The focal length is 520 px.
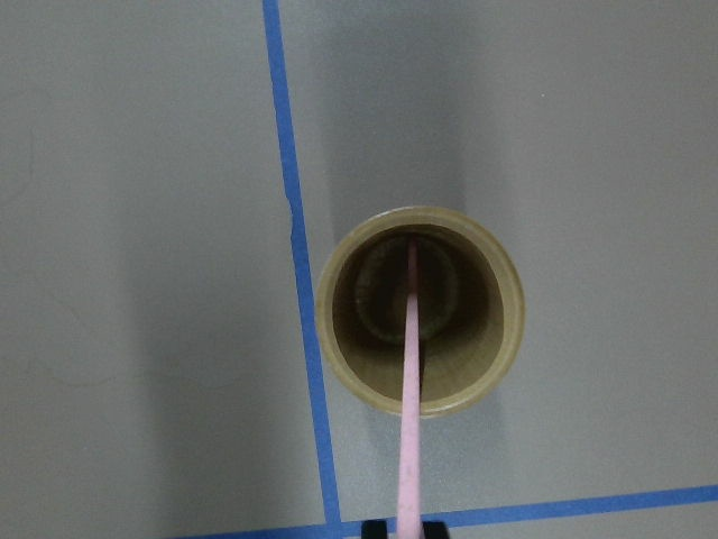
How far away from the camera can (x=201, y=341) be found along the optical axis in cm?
33.7

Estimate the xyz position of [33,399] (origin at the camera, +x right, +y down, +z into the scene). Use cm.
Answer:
(-21.8, 8.7, 34.4)

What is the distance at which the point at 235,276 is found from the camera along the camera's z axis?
0.335m

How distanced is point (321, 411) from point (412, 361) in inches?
5.84

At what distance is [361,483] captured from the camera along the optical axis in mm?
334

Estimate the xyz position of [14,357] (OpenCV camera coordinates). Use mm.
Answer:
(-231, 60, 344)

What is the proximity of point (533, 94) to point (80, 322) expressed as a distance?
32.6cm

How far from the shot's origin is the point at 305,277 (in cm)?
33.3

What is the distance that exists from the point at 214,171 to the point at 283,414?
16.3cm

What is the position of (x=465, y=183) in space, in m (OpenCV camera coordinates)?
(0.066, -0.053, 0.326)

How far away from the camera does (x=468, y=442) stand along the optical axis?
329 millimetres

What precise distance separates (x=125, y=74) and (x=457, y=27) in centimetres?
21.5

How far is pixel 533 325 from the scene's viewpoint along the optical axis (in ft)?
1.067

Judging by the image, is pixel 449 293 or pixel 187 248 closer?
pixel 449 293

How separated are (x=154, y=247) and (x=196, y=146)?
0.233 ft

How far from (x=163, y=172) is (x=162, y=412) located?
0.514 ft

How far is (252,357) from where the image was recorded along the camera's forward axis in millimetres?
336

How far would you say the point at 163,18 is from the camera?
334 mm

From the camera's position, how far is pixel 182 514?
0.340 meters
